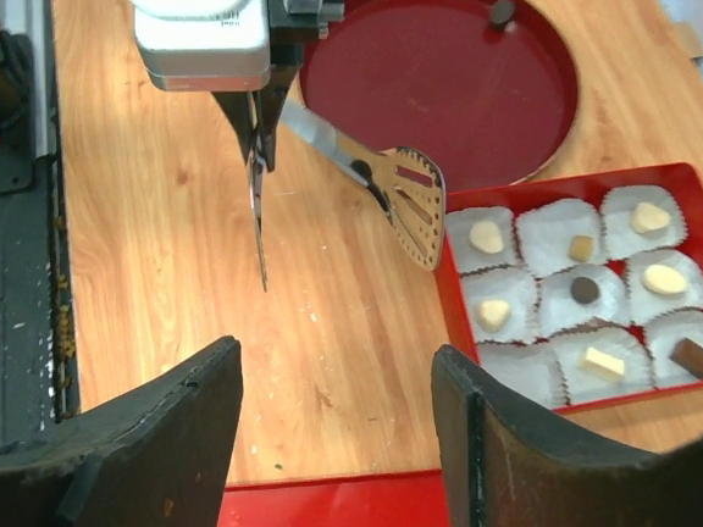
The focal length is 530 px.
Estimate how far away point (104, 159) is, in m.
0.530
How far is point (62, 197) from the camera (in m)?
0.525
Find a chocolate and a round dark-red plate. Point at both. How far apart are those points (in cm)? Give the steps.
Chocolate: at (690, 354), depth ≈ 45.9 cm
Round dark-red plate: at (453, 88), depth ≈ 57.1 cm
Offset across the image ≈ 33.6 cm
Depth offset = 57.1 - 45.9 = 11.2 cm
Distance = √(offset across the image² + depth offset²) = √(33.6² + 11.2²) = 35.4 cm
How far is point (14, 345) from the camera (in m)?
0.460
